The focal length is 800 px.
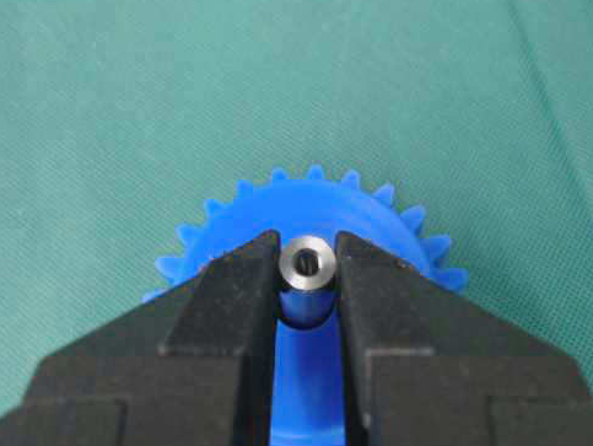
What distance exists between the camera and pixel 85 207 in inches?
9.28

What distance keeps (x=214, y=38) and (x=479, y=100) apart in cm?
8.5

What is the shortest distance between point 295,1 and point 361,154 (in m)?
0.058

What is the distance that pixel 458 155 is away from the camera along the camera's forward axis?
0.235m

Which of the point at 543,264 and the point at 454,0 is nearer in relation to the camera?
the point at 543,264

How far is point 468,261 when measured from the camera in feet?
0.731

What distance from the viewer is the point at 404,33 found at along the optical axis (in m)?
0.251

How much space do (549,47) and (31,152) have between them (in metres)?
0.162

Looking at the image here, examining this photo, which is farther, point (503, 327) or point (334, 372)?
point (334, 372)

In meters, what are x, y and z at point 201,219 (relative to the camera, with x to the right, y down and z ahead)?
(-0.027, -0.001, 0.232)

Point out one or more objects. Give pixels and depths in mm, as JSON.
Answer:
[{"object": "silvery shaft", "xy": [306, 263], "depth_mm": 160}]

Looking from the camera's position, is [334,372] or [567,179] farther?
[567,179]

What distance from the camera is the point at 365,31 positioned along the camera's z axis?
252mm

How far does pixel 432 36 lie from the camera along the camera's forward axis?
0.820 ft

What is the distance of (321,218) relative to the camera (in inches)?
7.23

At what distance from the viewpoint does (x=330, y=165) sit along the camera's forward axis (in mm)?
236

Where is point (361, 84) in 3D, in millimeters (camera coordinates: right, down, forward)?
(20, -43, 245)

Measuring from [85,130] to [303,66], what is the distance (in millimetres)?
70
